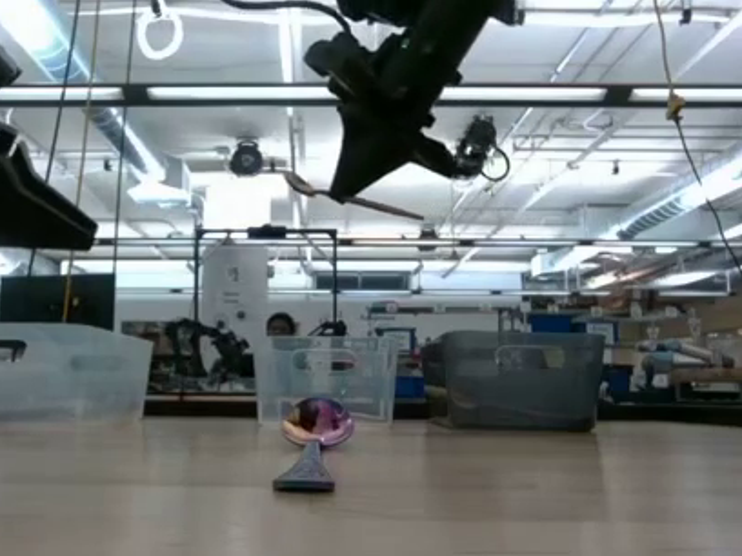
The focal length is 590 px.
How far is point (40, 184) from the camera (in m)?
0.416
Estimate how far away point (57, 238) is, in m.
0.387
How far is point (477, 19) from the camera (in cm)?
49.0
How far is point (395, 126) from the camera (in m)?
0.529
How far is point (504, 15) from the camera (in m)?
0.499
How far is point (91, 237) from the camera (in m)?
0.397
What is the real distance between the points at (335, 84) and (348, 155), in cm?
8.3
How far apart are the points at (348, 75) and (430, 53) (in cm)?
8.7
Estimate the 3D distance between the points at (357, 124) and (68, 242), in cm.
26.7
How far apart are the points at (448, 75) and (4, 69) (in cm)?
34.1
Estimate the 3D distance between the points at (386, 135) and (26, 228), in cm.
28.9
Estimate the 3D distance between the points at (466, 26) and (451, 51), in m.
0.022
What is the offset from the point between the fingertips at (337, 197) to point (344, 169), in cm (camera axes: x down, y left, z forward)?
-2.1, -0.6, -1.3
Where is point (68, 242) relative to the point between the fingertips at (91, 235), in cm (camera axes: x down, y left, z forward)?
0.9, 0.6, -2.6
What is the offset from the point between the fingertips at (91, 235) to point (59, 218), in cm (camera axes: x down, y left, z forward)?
-0.5, 0.8, -3.7
